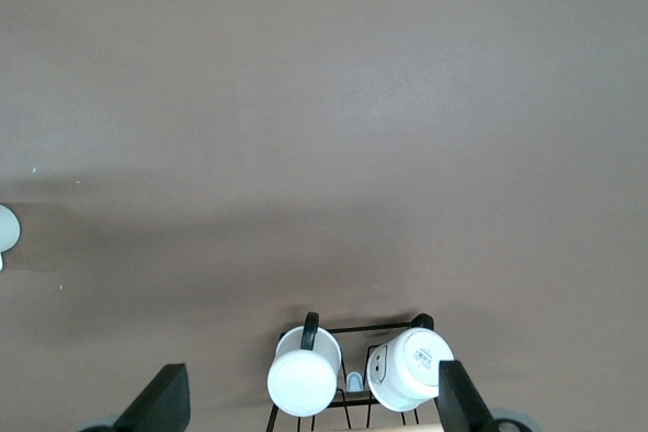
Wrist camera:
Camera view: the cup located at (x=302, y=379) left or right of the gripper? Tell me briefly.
For alignment with the cup located at (x=302, y=379), the direction of travel is left.
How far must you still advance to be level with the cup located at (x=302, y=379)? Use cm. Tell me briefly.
The approach-axis offset between the TCP and the cup located at (x=302, y=379) is 33.1 cm.
